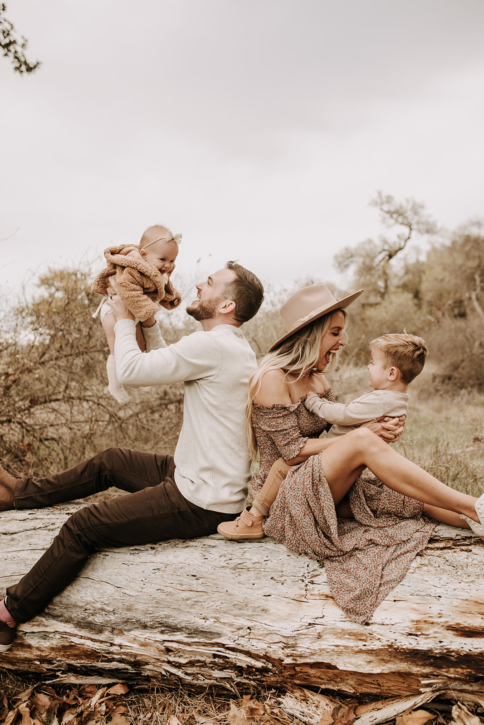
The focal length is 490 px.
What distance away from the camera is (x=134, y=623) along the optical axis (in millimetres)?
2588

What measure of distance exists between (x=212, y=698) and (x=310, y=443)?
4.63ft

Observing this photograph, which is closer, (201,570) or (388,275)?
(201,570)

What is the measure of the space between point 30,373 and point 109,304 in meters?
3.69

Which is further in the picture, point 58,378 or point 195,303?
point 58,378

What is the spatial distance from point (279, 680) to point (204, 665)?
1.24 ft

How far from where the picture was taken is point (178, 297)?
3.28 metres

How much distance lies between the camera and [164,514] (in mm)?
2744

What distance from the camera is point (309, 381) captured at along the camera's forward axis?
9.86 feet

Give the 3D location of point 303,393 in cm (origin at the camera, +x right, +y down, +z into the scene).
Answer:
(36, 18, 292)

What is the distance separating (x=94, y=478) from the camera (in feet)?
10.5

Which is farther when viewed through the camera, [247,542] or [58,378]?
[58,378]

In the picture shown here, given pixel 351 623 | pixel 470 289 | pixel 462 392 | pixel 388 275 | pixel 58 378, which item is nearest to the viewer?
pixel 351 623

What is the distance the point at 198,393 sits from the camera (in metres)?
2.79

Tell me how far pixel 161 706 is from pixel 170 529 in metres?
0.88

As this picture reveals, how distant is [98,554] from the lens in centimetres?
288

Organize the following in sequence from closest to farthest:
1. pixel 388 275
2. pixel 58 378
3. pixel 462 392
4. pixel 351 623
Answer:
pixel 351 623 < pixel 58 378 < pixel 462 392 < pixel 388 275

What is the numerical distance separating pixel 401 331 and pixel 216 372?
54.8 ft

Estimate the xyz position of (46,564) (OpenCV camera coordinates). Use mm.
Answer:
(-1048, 1085, 2641)

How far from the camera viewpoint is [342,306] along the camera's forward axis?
285cm

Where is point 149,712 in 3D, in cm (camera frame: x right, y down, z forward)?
(-48, 181, 254)

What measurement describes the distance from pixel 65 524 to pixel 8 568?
54cm

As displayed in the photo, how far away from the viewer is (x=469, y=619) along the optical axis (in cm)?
225
